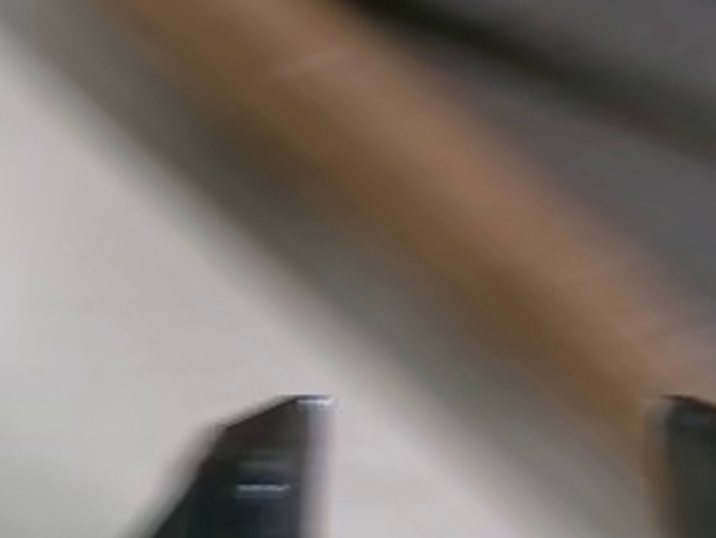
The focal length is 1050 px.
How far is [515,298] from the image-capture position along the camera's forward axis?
0.15 meters

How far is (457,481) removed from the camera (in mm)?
144

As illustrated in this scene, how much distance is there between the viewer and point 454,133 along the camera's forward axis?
154 millimetres

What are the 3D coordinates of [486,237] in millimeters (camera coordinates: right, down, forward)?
(18, -4, 149)

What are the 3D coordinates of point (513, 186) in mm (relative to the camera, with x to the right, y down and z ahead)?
(23, -12, 154)

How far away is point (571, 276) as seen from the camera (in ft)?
0.49

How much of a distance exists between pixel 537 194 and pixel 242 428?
0.08 meters

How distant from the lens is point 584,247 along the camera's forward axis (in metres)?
0.15

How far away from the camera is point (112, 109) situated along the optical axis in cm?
15.7

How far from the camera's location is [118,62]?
16.1cm

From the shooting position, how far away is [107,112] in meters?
0.16

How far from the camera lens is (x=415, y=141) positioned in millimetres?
151

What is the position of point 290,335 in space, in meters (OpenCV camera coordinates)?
(-0.009, 0.010, 0.149)
